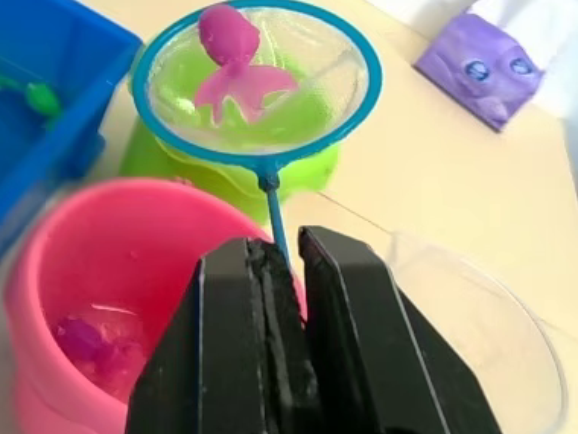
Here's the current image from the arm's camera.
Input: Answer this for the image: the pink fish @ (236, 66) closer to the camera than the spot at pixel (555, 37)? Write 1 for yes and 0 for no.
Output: 1
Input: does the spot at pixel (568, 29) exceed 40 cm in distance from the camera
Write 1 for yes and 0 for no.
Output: 1
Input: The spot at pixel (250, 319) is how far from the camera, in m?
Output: 0.067 m
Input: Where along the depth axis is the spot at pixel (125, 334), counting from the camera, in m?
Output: 0.268 m
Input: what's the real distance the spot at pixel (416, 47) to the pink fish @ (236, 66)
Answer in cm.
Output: 60.4 cm
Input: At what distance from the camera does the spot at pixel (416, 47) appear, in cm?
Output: 74.2 cm
